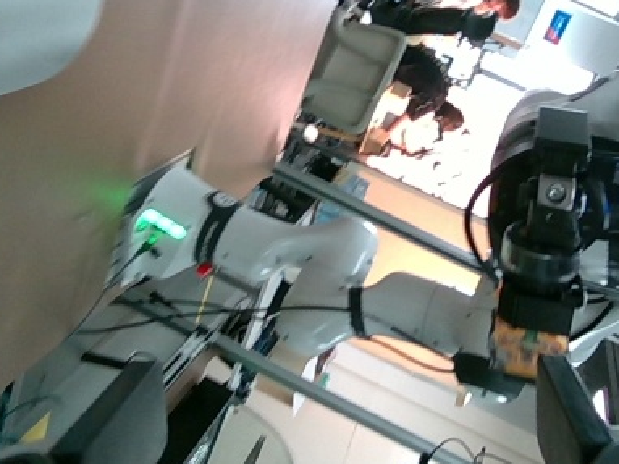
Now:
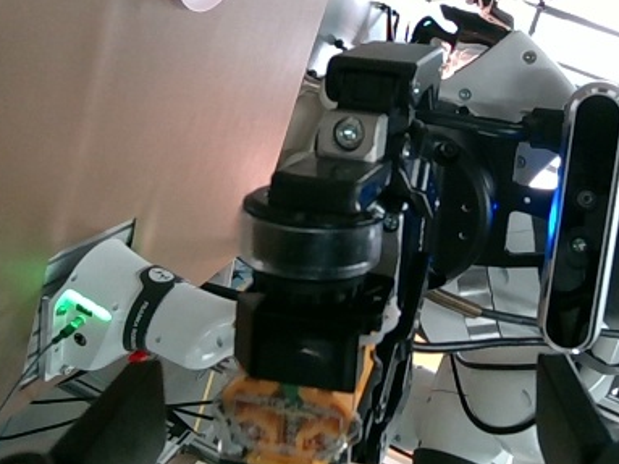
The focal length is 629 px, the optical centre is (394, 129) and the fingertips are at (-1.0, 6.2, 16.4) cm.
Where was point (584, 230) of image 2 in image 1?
out of view
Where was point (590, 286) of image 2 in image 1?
out of view
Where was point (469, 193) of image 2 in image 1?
[593, 199]
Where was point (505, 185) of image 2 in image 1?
[608, 186]
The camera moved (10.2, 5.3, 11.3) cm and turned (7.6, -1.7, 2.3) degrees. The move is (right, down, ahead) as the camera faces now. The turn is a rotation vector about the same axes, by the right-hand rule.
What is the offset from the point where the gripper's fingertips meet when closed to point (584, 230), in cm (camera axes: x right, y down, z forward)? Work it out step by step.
Same point in image 1: out of view, so can't triangulate
Estimated depth ≈ 24.6 cm
Right of the camera = (x - centre x) * depth / focal length = (584 - 394) * 24.6 / 629 = 7.4 cm
Down from the camera = (y - centre y) * depth / focal length = (230 - 129) * 24.6 / 629 = 4.0 cm
From the fingertips = (right, down, depth) - fingertips = (7.4, 4.0, 24.6) - (-1.0, 6.2, 16.4) = (8.4, -2.2, 8.2) cm
If I closed now, would that point be between the fingertips? no
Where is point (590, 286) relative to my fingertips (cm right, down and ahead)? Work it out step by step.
Same point in image 1: out of view, so can't triangulate
Estimated depth ≈ 24.9 cm
Right of the camera = (x - centre x) * depth / focal length = (590 - 394) * 24.9 / 629 = 7.8 cm
Down from the camera = (y - centre y) * depth / focal length = (286 - 129) * 24.9 / 629 = 6.2 cm
From the fingertips = (right, down, depth) - fingertips = (7.8, 6.2, 24.9) - (-1.0, 6.2, 16.4) = (8.8, 0.0, 8.5) cm
If I closed now, would that point be between the fingertips? no
